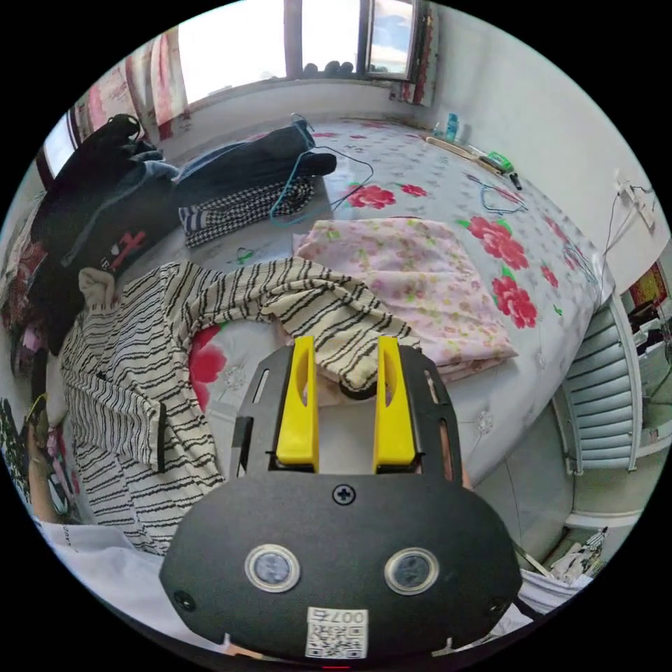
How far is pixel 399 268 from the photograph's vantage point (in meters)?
0.305

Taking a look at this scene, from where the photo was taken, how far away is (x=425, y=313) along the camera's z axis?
0.282m

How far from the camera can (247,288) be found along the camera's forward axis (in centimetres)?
29.0

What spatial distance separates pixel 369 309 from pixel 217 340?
24.2 cm

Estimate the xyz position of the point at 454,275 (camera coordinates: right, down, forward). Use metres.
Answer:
(0.219, -0.121, 0.311)

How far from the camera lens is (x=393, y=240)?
1.024 ft

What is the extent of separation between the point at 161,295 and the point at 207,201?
0.230 metres

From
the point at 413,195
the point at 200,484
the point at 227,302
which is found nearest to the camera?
the point at 200,484

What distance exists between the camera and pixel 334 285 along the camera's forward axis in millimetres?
254

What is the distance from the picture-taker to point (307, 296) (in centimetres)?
24.3

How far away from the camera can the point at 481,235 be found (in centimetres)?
40.2

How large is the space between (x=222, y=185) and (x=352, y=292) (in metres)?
0.383

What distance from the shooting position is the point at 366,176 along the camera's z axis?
0.488 metres

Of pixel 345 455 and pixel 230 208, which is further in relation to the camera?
pixel 230 208

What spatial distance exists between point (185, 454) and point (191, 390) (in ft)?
0.325

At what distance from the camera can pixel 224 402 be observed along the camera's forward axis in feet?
0.822

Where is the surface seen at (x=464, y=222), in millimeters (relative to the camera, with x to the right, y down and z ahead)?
(357, -327, 417)

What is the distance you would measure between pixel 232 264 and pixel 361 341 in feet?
1.017

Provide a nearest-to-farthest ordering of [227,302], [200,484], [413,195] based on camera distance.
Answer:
[200,484], [227,302], [413,195]

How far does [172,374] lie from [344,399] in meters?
0.283

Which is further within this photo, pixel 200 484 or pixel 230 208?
pixel 230 208

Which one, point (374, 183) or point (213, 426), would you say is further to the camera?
point (374, 183)

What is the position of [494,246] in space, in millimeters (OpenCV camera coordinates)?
(428, -254, 388)
